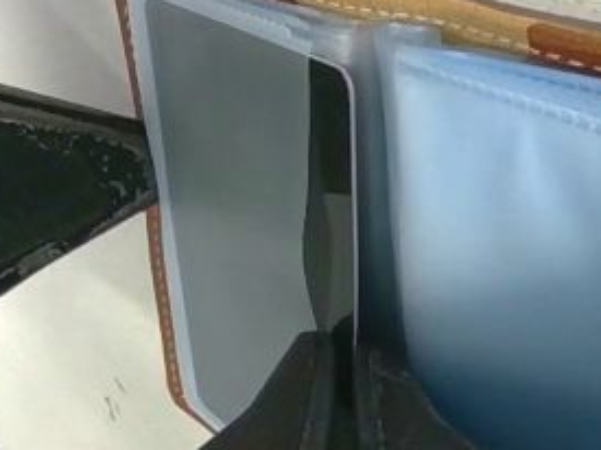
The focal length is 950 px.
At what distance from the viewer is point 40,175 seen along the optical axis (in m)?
0.175

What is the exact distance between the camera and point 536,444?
4.57 inches

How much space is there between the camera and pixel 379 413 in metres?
0.109

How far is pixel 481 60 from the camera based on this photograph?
10.7 centimetres

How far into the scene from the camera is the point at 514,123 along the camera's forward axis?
4.05 inches

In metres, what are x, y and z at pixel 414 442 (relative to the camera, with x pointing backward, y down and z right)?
(-0.097, 0.022, 0.012)

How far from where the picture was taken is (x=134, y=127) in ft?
0.604

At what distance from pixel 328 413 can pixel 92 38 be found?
0.381ft

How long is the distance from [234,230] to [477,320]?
0.060 metres

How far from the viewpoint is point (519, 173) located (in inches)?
4.12

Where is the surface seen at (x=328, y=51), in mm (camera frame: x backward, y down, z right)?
(-128, -23, 4)

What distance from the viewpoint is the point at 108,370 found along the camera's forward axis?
269 mm

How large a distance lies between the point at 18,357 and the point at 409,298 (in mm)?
243

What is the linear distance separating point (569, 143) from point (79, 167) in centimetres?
10.5

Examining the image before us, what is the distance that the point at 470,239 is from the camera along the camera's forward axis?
0.114 metres

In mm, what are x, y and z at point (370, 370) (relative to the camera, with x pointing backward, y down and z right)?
(-126, 19, 10)
